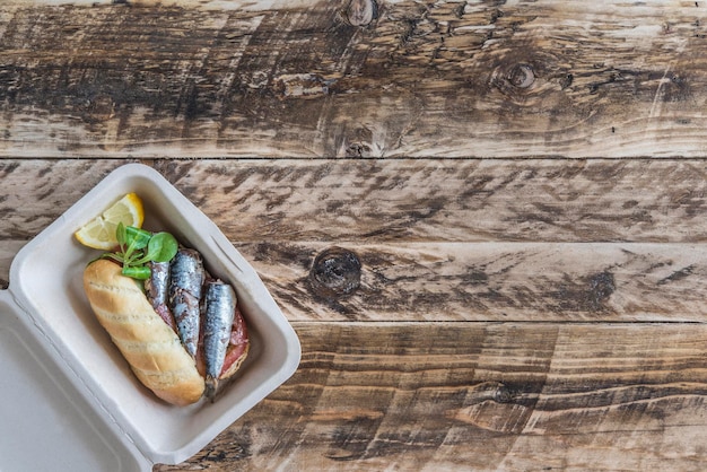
| the crusty bread roll at pixel x=141, y=334 len (centimetres) | 13.3 |
| the lemon wedge at pixel x=111, y=221 end-to-end length (centimetres) | 5.7 |
| object length the fish skin at pixel x=217, y=330 (centimetres) | 9.4 |
| the fish skin at pixel x=217, y=330 distance from lens (centimetres) | 93.1 |
| approx. length of the green herb garnish at pixel x=141, y=250 (centimetres) | 6.2 |
